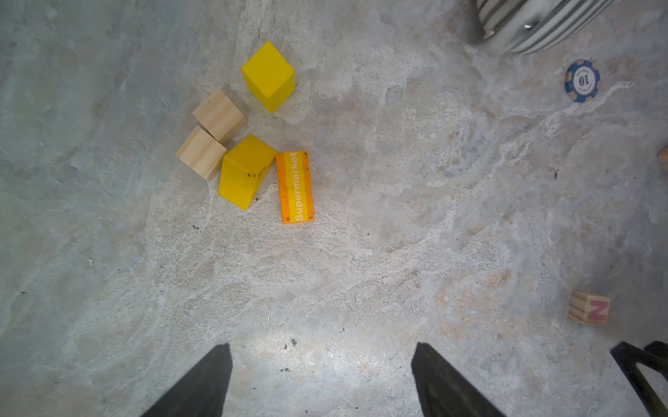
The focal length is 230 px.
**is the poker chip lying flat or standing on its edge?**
It's lying flat on the surface.

**Give an estimate of the distance between point (231,336) and the spot located at (535,22). Answer in inches. Return JSON.**
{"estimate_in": 13}

**Guess how far the spot located at (535,22) is from the lens. Answer in inches. Return JSON.**
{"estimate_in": 7}

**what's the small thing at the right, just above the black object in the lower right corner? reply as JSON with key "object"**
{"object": "wooden block with a letter on it"}

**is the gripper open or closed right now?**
open

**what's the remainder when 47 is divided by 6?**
5

